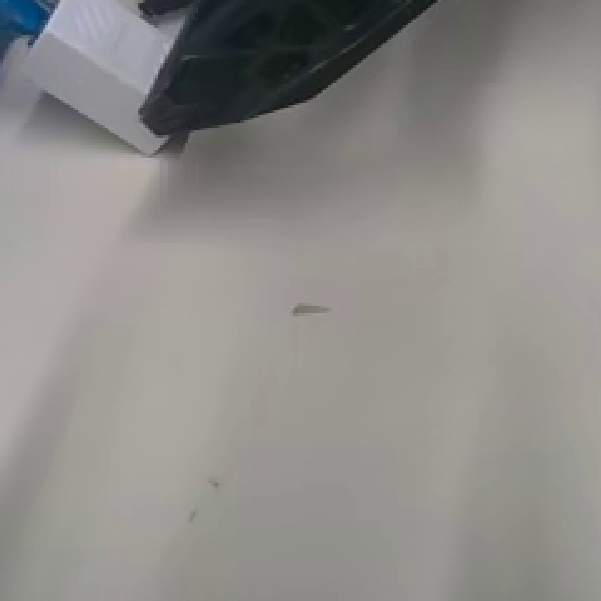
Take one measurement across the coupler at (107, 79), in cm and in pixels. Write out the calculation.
Physical span ~ 2.4 cm
Edges: (85, 116), (144, 20)
Span in pixels = sqrt((144 - 85)**2 + (116 - 20)**2) = 113 px
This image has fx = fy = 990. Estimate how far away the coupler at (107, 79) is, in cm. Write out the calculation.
Distance from the camera = focal length * physical span / span in pixels = 990 * 2.4 / 113 = 21.0 cm
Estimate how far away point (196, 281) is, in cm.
20.1
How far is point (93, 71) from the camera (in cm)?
20.8
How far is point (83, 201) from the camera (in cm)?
21.7
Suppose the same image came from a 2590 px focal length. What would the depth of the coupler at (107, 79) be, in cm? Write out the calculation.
Distance from the camera = focal length * physical span / span in pixels = 2590 * 2.4 / 113 = 55.0 cm
